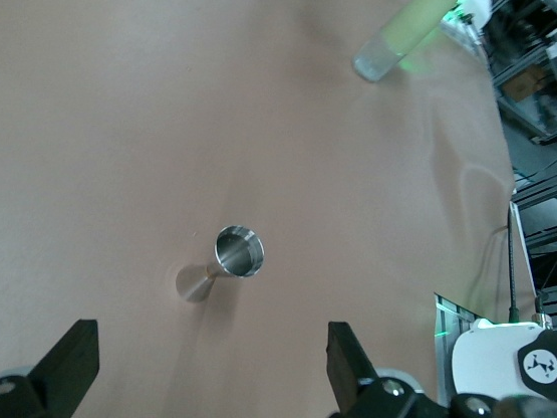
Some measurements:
Input: I need the distance between the fingertips and the small silvery hourglass-shaped metal jigger at pixel x=238, y=251.
Output: About 20.2 centimetres.
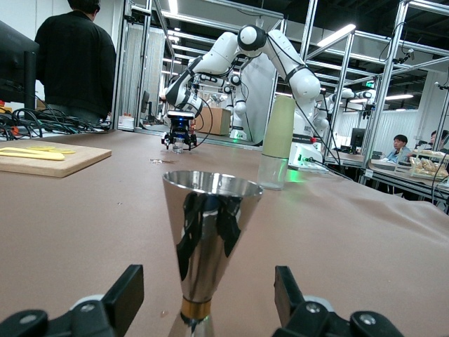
Input: I need the distance between the fingertips and the jigger at pixel x=209, y=246.
Output: About 6.0 centimetres.
